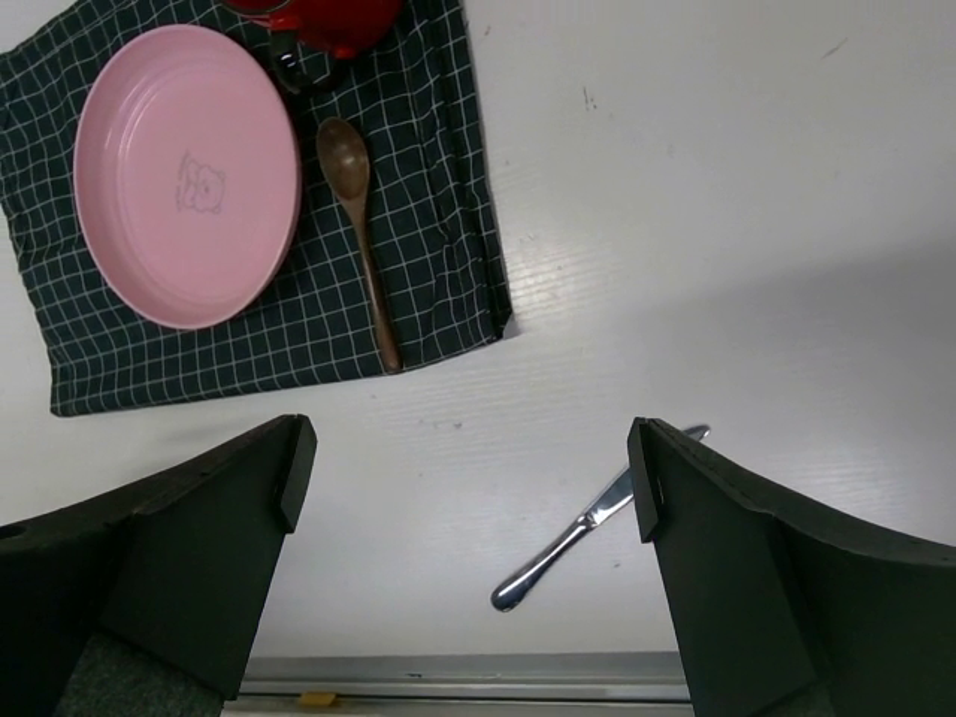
how far do I still have to push forward to be even with the checked placemat at <433, 165>
Answer:
23.4 centimetres
Identify whether the wooden spoon at <363, 248> is left or right of the gripper in the image.
Answer:
left
Please report the left/right offset of the checked placemat at <433, 165> from the gripper.
Answer:
left by 3.1 centimetres
how far ahead along the gripper direction is the wooden spoon at <363, 248>
Answer:
20.9 centimetres
